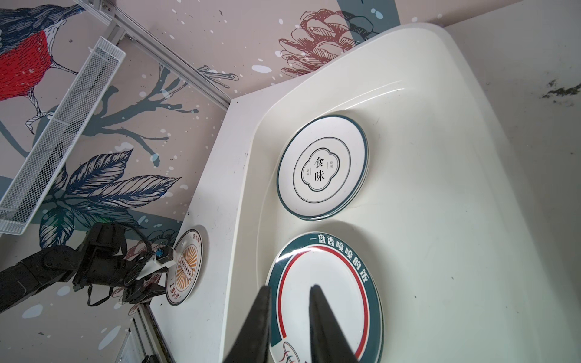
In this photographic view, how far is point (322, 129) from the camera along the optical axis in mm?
379

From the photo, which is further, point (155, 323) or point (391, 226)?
point (155, 323)

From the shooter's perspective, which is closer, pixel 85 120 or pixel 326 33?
pixel 326 33

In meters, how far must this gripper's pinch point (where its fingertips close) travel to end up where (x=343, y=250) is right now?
0.196

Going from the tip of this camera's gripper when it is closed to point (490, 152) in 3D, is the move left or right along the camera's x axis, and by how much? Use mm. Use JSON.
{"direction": "right", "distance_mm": 165}

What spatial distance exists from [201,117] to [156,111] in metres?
0.144

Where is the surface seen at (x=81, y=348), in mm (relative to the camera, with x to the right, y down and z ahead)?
(-599, 457, 585)

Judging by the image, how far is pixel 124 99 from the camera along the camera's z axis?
0.606 metres

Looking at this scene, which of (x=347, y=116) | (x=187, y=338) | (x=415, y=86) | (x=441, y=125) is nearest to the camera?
(x=441, y=125)

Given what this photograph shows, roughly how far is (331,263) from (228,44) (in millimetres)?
569

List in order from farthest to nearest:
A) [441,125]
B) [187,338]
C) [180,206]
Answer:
[180,206]
[187,338]
[441,125]

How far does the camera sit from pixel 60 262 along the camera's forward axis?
41.0 cm

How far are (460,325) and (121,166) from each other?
0.813 meters

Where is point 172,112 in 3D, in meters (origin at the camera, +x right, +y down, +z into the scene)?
(-0.403, -0.211, 0.698)

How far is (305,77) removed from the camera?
522 millimetres

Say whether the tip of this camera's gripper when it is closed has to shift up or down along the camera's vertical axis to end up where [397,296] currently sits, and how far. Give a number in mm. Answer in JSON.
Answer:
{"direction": "down", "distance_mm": 80}

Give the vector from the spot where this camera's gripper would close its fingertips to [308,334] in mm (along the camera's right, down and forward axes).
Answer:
(26, 150, 184)

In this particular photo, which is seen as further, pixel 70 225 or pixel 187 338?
pixel 70 225

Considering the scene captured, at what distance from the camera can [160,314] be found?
0.572 m

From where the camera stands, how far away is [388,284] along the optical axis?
248mm

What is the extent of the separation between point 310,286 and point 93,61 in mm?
723

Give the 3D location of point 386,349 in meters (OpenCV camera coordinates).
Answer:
(0.109, 0.180, 0.228)

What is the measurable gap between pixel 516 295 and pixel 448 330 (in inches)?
2.60

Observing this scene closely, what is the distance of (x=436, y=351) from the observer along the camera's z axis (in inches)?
8.01

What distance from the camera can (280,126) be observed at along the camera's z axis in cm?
42.4

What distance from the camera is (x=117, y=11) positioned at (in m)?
0.554

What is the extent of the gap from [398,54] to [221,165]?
1.716 feet
